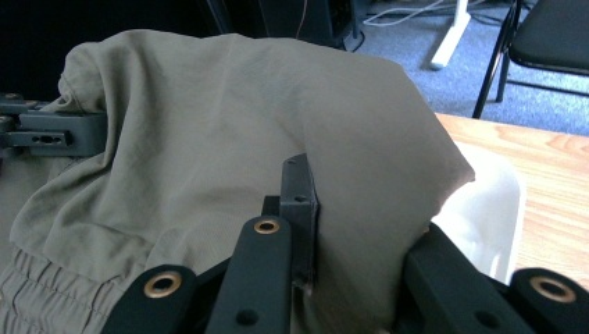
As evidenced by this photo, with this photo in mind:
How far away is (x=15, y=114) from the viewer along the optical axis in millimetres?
179

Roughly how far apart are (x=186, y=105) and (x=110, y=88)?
0.136ft

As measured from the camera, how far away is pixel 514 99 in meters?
1.17

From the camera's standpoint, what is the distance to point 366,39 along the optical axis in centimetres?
174.6

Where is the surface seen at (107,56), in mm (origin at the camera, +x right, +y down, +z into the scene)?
(-106, -62, 170)

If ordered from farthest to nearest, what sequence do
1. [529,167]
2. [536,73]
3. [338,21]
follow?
1. [338,21]
2. [536,73]
3. [529,167]

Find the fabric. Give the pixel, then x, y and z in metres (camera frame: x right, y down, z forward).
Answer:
(229, 124), at (-0.033, -0.022, 0.158)

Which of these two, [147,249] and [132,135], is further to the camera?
[132,135]

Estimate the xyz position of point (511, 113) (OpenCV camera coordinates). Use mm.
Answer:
(821, -201, 1129)

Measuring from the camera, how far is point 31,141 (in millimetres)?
163

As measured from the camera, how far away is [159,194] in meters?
0.16

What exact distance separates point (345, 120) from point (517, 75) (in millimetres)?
1546

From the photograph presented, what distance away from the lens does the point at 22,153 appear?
170mm

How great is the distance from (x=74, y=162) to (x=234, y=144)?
0.316 feet

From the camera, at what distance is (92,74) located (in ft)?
0.55

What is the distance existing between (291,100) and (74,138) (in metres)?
0.13

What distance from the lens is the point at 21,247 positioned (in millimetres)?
145

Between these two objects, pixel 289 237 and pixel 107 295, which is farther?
pixel 107 295
